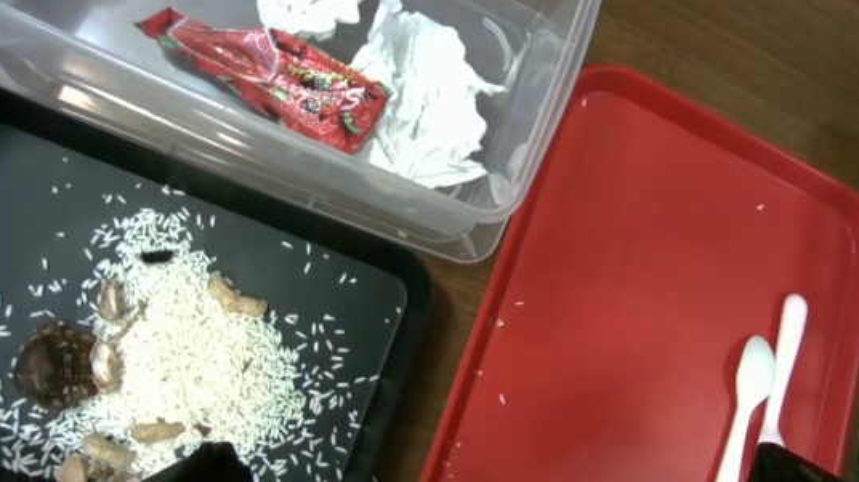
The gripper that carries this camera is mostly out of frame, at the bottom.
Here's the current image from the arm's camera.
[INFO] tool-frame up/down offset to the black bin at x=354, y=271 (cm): 5.9 down
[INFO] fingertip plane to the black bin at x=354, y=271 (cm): 21.8
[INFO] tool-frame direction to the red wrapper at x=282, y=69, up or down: up
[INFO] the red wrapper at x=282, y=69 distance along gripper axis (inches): 10.0
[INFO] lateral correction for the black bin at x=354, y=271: left
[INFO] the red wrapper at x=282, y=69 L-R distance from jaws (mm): 125 left
